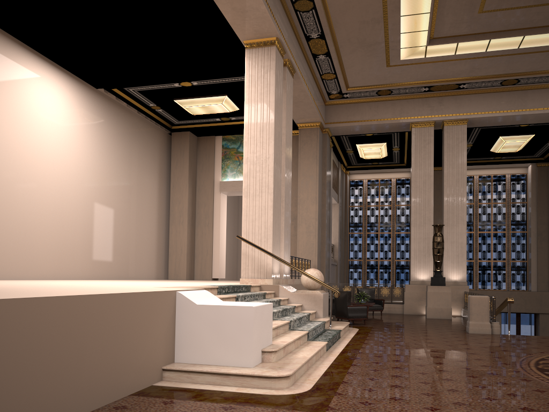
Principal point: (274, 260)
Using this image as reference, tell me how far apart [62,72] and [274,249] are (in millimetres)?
7221

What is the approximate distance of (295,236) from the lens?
1665cm

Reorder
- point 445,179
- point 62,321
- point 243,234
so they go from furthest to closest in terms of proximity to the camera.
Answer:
point 445,179 → point 243,234 → point 62,321

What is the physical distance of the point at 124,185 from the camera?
1471 cm

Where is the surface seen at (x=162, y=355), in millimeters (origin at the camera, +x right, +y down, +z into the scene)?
(-1205, 1025, 5092)

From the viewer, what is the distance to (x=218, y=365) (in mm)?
5228

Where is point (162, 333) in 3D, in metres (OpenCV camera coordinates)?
(-1.20, 0.79, 5.09)

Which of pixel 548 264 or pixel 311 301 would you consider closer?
pixel 311 301

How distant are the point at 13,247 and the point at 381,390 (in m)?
9.08

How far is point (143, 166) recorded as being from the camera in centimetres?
1578

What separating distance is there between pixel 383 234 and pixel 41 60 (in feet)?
53.9

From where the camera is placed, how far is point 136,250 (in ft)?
50.5

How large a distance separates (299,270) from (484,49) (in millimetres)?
8422

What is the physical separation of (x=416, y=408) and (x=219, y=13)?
27.7 ft

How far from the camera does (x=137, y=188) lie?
50.6 feet

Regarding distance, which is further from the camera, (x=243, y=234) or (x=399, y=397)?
(x=243, y=234)

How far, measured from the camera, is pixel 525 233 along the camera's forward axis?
21463 millimetres

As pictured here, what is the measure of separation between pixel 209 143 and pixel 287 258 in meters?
7.93

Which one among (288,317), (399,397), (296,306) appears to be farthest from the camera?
(296,306)

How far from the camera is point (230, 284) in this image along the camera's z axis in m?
9.66

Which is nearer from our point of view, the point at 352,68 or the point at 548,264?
the point at 352,68

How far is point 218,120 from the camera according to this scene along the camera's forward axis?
1637cm

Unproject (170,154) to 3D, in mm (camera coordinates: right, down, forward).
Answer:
(-3884, -3926, 17592)
